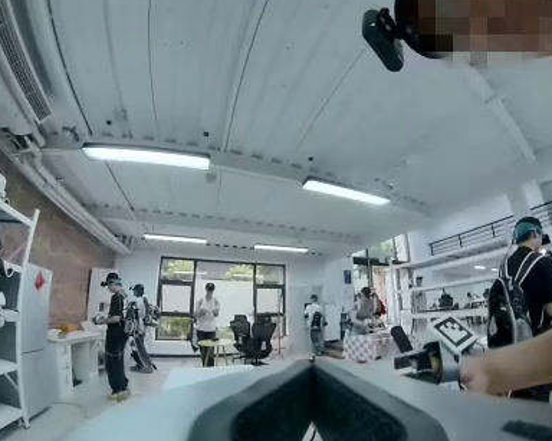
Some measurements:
Estimate the camera's range to the spot at (x=350, y=165). Reply in plain English.
Answer:
That's 2.60 m.
What's the depth of the spot at (x=334, y=167) in this frame? Reply in plain English.
Answer:
About 2.65 m.
Which sits in front relative to the camera, the spot at (x=466, y=86) or the spot at (x=161, y=121)? Reply in plain English.
Answer:
The spot at (x=466, y=86) is closer.
Order the spot at (x=114, y=183) and the spot at (x=173, y=272) by distance to the camera: which is closest? Reply in plain English.
Answer:
Closer: the spot at (x=114, y=183)
Quick check: how far is the spot at (x=466, y=86) from the spot at (x=350, y=165)? Reply in plain English.
Answer:
approx 1.53 m
